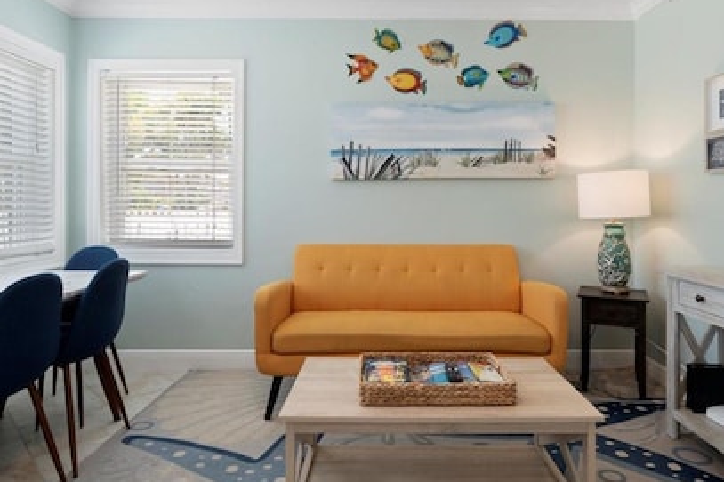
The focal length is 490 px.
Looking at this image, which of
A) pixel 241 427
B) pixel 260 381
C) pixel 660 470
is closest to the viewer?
pixel 660 470

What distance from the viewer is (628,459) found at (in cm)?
226

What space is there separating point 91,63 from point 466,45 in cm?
268

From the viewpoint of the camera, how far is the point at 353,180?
3.45m

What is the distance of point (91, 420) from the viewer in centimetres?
280

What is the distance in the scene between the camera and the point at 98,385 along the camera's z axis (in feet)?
10.9

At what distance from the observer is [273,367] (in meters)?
2.78

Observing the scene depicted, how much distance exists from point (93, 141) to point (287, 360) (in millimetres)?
2165

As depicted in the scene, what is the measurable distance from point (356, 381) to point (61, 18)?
127 inches

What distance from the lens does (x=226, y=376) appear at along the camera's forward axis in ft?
11.2

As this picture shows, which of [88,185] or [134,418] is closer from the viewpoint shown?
[134,418]

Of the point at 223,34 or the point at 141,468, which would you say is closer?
the point at 141,468

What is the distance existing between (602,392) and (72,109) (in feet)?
13.2

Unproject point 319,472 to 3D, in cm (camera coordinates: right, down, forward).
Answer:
(-16, 90, 204)

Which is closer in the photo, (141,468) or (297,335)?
(141,468)

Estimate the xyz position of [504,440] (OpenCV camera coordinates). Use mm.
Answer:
(687, 940, 2412)

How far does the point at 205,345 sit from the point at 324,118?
1.82 m

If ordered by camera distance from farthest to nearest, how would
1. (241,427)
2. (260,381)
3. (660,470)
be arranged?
(260,381)
(241,427)
(660,470)

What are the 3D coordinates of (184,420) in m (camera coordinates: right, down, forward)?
(-0.95, 0.95, 2.78)

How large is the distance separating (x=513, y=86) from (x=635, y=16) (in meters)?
1.00

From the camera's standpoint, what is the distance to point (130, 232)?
3598 millimetres

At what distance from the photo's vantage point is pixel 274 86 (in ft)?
11.3

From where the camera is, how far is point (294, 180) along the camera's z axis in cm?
349
